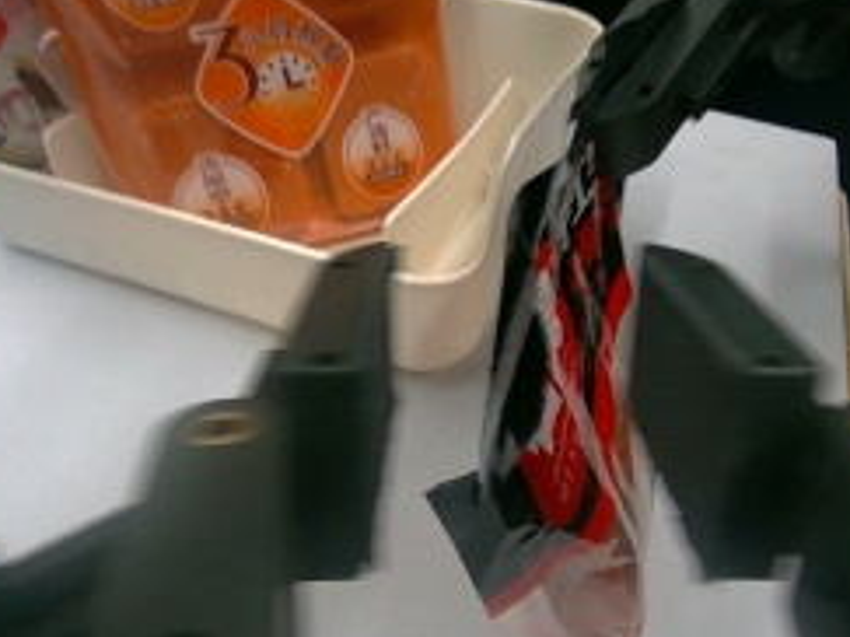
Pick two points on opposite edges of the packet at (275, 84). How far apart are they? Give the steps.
Real span: about 13.7 cm
Opposite edges: (78, 84), (445, 84)
Apparent span = 445 - 78 = 367 px
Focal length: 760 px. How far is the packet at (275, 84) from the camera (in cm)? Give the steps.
Distance from the camera = focal length * real span / apparent span = 760 * 13.7 / 367 = 28.4 cm
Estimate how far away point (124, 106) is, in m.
0.259
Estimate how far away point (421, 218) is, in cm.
26.1
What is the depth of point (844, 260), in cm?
35.5
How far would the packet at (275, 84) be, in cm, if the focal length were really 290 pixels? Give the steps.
Distance from the camera = focal length * real span / apparent span = 290 * 13.7 / 367 = 10.8 cm
